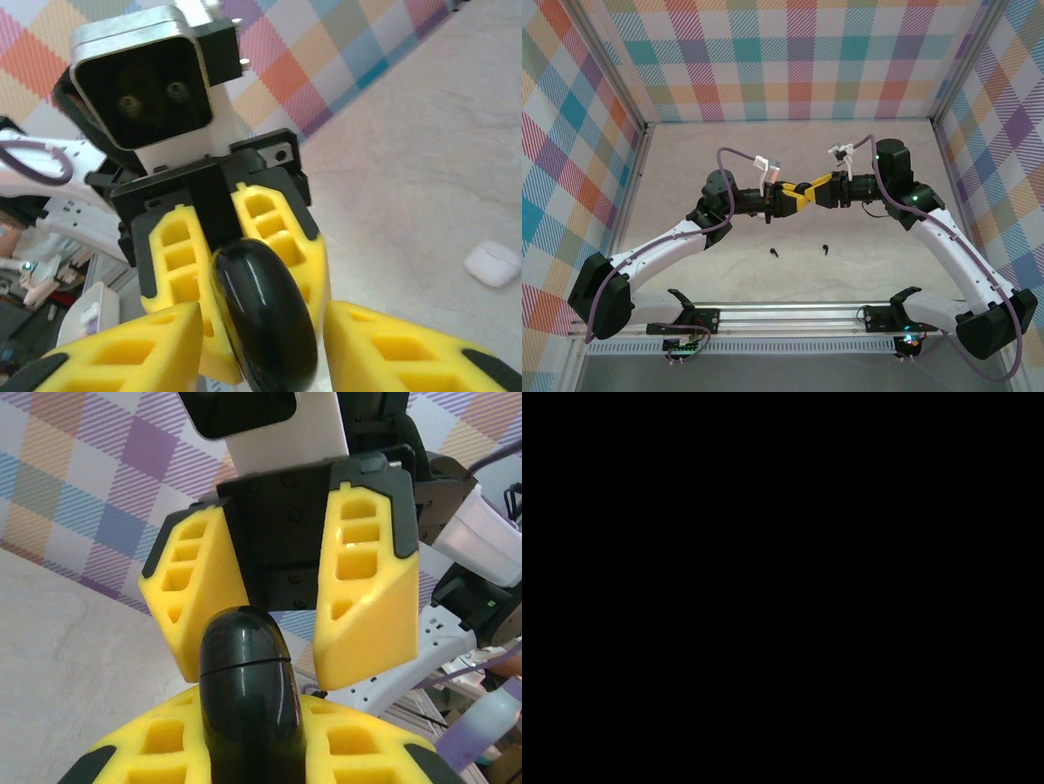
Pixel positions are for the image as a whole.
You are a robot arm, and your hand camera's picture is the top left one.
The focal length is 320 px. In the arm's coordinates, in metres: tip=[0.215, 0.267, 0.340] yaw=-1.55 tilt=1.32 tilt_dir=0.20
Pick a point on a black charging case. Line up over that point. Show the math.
Black charging case: pixel (269, 351)
Going straight down, the gripper lands at: (262, 318)
Error right in the picture ≈ 0.006 m
Error up in the picture ≈ -0.012 m
Picture right, in the arm's axes = (cos(yaw), sin(yaw)) = (cos(-1.55), sin(-1.55)) = (0.021, -1.000)
Picture up, in the arm's axes = (-sin(yaw), cos(yaw)) = (1.000, 0.021)
Move = error right · picture right + error up · picture up = 0.006 · (0.021, -1.000) + (-0.012) · (1.000, 0.021) = (-0.012, -0.006) m
Target = tip + move = (0.215, 0.267) + (-0.012, -0.006) = (0.203, 0.261) m
Distance to move = √((-0.012)² + (-0.006)²) = 0.013 m
Lined up before the move (within 0.02 m)? 0.013 < 0.02, so yes
